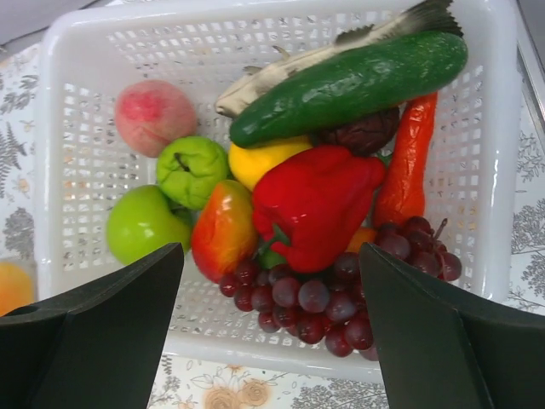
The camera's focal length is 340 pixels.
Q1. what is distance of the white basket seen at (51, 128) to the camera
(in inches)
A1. 10.9

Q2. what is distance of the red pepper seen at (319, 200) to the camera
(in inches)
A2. 8.6

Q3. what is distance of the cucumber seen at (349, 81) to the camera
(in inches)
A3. 8.5

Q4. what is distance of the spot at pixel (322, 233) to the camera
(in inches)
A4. 8.8

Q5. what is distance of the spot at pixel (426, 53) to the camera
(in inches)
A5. 8.3

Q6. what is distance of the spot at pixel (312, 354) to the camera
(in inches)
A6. 9.4

